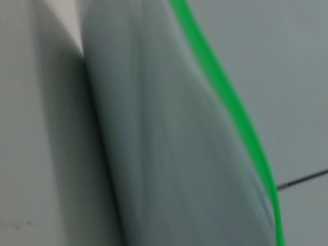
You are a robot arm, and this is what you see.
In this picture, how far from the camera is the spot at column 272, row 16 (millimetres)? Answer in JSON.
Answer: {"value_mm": 439}
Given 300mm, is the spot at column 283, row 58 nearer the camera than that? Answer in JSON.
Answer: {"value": false}
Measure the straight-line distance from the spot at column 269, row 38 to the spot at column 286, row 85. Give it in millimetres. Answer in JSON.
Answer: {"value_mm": 57}
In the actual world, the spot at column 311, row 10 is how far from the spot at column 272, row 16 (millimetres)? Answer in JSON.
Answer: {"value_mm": 46}
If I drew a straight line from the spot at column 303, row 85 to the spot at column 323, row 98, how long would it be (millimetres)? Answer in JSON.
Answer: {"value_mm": 25}
